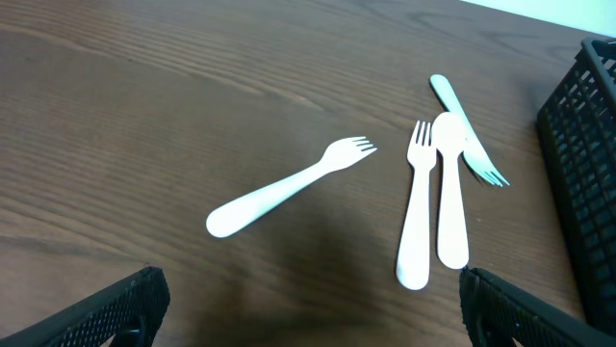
**Question:** Would you say the spoon at column 448, row 128 is left or right of the gripper?
**Answer:** Right

**Question:** At what distance from the camera does the spoon at column 448, row 128 appear in mm?
**Answer:** 302 millimetres

**Question:** you're the gripper. is the black basket at column 576, row 121 less than 200 millimetres from your fingertips?
**Answer:** No

**Question:** how far ahead of the gripper tips is the white plastic fork at column 349, row 149 along its axis
Give it in mm.
**Answer:** 180 millimetres

**Question:** Which way to the white plastic fork at column 349, row 149 from the tool tip, left or right?
**Answer:** Right

